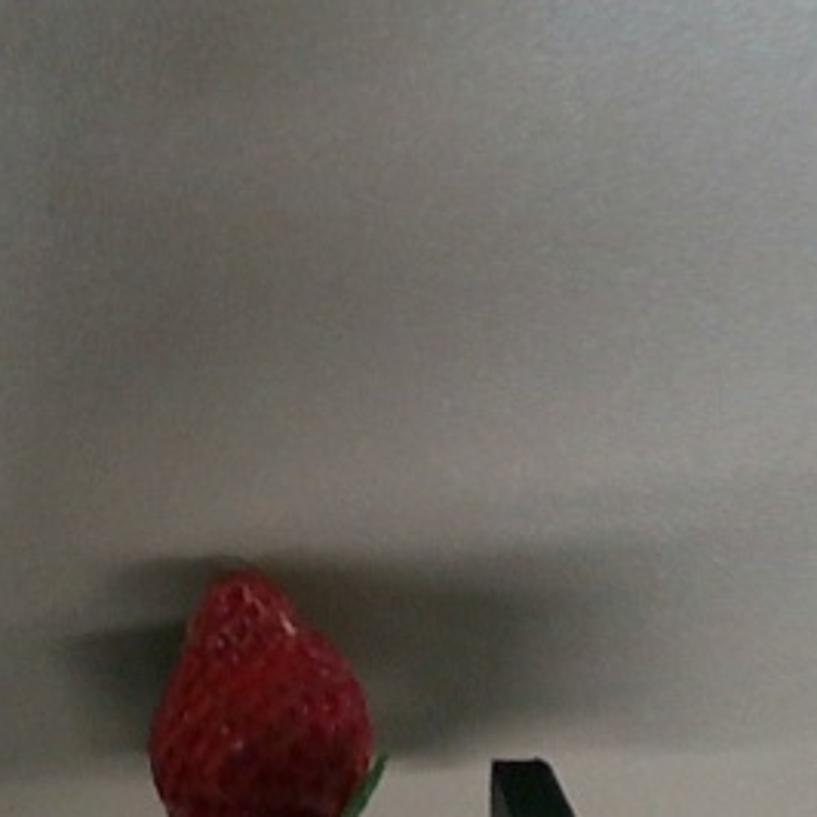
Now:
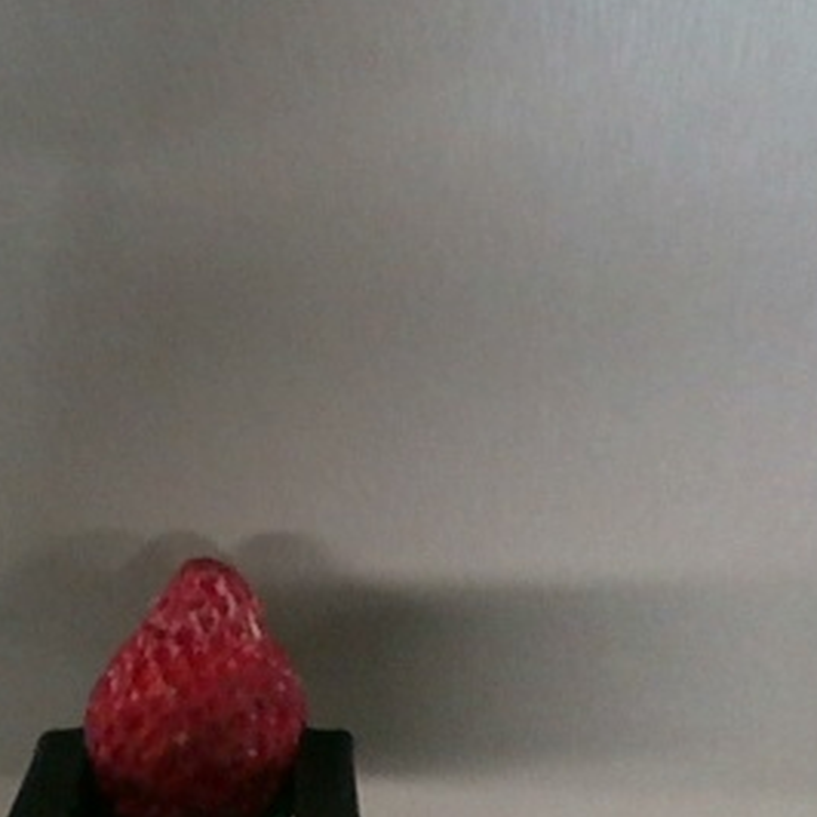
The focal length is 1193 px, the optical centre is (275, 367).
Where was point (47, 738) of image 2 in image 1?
moved
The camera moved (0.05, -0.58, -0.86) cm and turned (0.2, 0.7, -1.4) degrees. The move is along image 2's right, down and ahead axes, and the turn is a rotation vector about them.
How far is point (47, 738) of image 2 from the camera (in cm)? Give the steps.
Match in image 1: it moved, so can't triangulate
Depth by eye ≈ 15.9 cm
